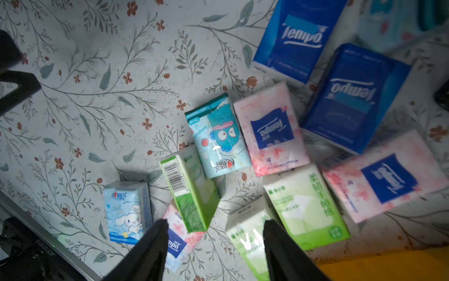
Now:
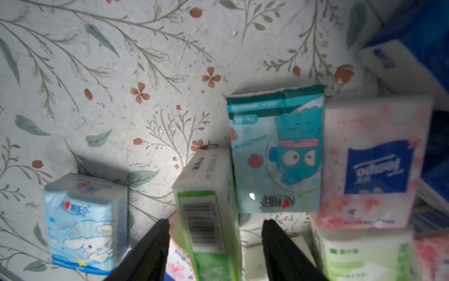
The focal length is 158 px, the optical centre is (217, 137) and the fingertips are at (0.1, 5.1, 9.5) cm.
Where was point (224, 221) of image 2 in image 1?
[184, 173]
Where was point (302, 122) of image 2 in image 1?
[220, 114]
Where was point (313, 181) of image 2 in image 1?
[239, 146]
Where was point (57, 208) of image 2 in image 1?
[110, 197]
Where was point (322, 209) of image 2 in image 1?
[253, 163]
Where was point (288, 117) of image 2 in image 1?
[213, 113]
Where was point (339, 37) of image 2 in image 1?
[241, 64]
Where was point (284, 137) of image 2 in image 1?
[214, 124]
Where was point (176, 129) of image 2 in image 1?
[168, 139]
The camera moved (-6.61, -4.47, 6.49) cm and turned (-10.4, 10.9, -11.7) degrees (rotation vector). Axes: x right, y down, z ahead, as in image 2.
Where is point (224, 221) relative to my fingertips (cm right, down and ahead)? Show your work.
Match in image 1: (184, 173)
Lens distortion: small
With the camera's turn undone = (184, 173) rotated by (10.4, -10.9, 11.7) degrees = (148, 134)
Shift in y = 134 − 221 = -87 px
Pixels from centre = 134 − 137 = -3 px
Depth = (focal length × move down − pixels from centre × move ahead) / shift = (158 × (-4.47) − (-3) × 6.49) / (-87) = (-706.26 − (-19.47)) / (-87) = -686.79 / (-87) = 7.9 cm
Right of the camera ≈ 0.3 cm
Down from the camera ≈ 3.9 cm
Offset = (right, down, depth) − fingertips = (0.3, 3.9, 7.9) − (0.1, 5.1, 9.5) = (0.2, -1.2, -1.6) cm
Between the fingers? maybe
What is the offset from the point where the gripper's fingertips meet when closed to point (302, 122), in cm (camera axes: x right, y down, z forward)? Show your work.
Match in image 1: (220, 114)
Lens distortion: small
With the camera's turn undone = (220, 114) rotated by (10.4, -10.9, 11.7) degrees = (197, 81)
Shift in x = 197 − 302 = -105 px
Pixels from centre = 197 − 217 = -20 px
Depth = (focal length × move right − pixels from centre × move ahead) / shift = (158 × (-6.61) − (-20) × 6.49) / (-105) = (-1044.38 − (-129.8)) / (-105) = -914.58 / (-105) = 8.7 cm
Right of the camera = (x − centre x) × depth / focal length = (302 − 217) × 8.7 / 158 = 4.7 cm
Down from the camera = (y − centre y) × depth / focal length = (122 − 137) × 8.7 / 158 = -0.8 cm
Offset = (right, down, depth) − fingertips = (4.7, -0.8, 8.7) − (0.1, 5.1, 9.5) = (4.6, -5.9, -0.8) cm
Between the fingers? no
